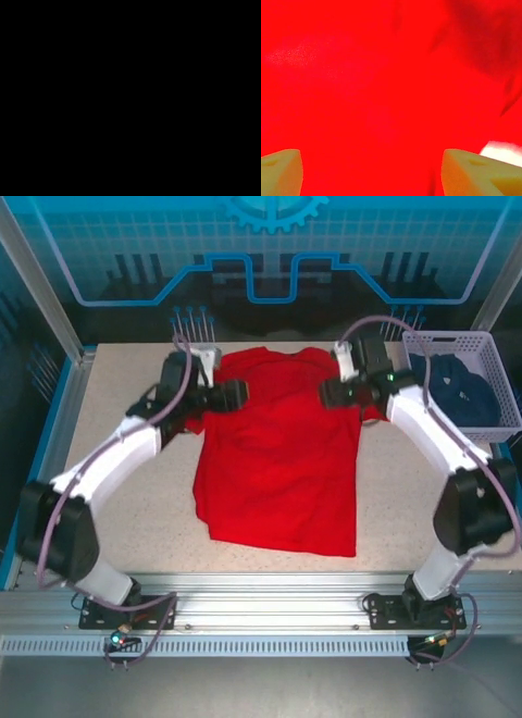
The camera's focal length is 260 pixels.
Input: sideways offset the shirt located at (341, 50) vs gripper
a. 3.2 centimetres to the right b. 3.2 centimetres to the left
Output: b
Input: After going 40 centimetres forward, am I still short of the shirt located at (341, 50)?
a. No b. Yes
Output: a
